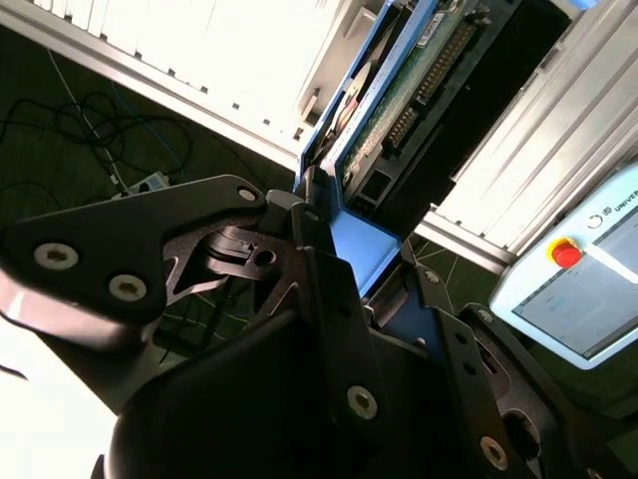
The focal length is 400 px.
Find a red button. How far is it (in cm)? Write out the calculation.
Location: (565, 253)
Edge pixels: (556, 245), (575, 264)
Span in pixels = √((575 - 556)² + (264 - 245)²) = 27 px
Actual span ≈ 3.1 cm
Depth = focal length · actual span / span in pixels = 400 · 3.1 / 27 = 45.9 cm
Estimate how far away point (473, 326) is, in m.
0.118
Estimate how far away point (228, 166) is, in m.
1.371
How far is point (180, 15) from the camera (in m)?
0.419
